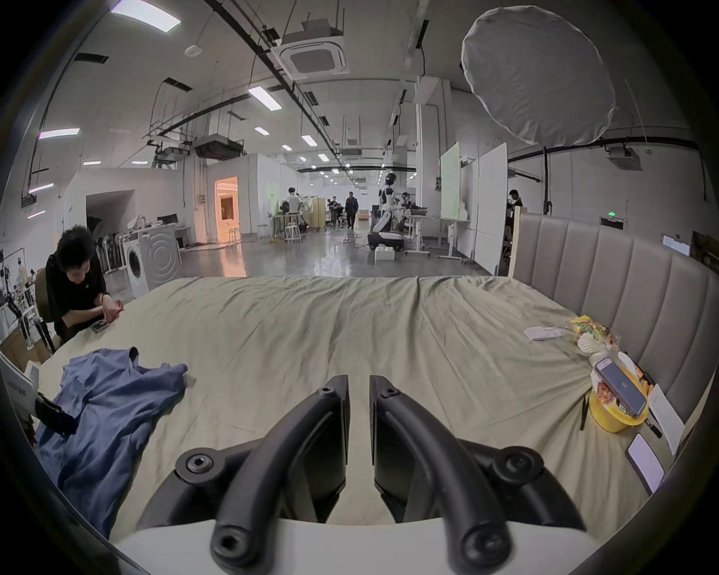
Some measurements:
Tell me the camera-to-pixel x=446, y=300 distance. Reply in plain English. Maybe 0.71 meters.
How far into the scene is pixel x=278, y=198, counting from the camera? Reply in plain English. 6.68 meters, roughly.
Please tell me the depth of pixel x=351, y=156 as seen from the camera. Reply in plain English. Around 6.64 meters.
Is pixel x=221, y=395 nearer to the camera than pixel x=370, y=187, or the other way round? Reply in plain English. It's pixel x=221, y=395.
